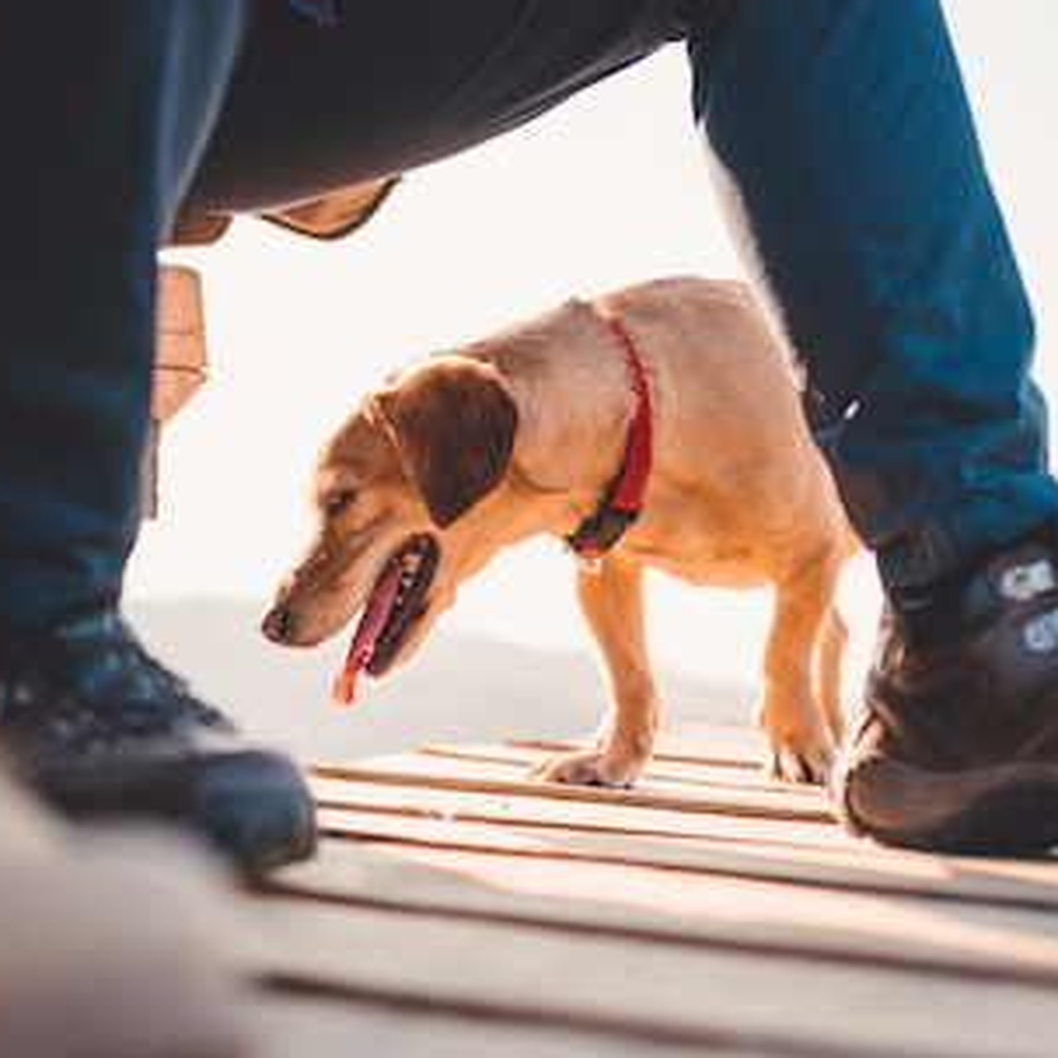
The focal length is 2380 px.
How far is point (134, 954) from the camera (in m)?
0.70
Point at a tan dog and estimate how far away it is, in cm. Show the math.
Location: (584, 462)
Edges: (312, 490), (843, 518)
Size in the image = sqrt((843 - 312)**2 + (518 - 490)**2) = 532 px
Real size ~ 37.0 cm
Distance from the camera = focal length * real size / size in the image = 2380 * 37.0 / 532 = 165.5 cm
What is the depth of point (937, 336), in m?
1.04
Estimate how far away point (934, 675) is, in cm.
103.0
